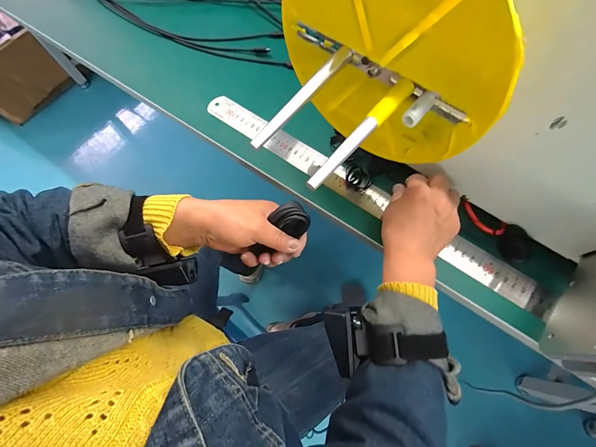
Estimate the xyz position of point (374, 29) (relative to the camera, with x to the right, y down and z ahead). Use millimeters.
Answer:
(56, -143, 212)

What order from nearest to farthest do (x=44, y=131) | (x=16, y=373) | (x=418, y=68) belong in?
(x=16, y=373), (x=418, y=68), (x=44, y=131)

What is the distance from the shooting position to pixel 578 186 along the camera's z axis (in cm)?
25.3

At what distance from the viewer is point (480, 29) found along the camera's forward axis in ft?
0.557

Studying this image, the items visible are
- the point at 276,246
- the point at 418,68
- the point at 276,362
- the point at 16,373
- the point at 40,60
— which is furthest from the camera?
the point at 40,60

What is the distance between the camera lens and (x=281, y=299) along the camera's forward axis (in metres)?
1.061

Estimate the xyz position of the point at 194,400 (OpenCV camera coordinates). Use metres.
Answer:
(-0.065, 0.111, 0.182)

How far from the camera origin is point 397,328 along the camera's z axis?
263 millimetres

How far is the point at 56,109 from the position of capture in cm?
162.2

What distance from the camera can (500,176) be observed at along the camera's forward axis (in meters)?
0.302

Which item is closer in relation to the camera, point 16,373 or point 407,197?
point 16,373

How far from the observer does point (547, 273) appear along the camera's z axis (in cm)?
32.8

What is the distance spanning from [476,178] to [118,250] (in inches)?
15.26

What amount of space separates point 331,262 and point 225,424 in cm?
89.4

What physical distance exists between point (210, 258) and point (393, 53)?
0.514 metres

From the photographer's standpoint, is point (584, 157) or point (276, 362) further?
point (276, 362)

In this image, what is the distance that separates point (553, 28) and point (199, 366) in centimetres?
32.4

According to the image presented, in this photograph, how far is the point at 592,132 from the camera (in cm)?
21.5

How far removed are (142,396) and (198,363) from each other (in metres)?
0.037

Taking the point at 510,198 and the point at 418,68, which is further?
the point at 510,198

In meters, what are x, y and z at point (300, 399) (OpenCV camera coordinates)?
(0.004, 0.275, 0.452)

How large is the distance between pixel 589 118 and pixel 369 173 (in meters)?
0.207

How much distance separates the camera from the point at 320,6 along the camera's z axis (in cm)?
23.0
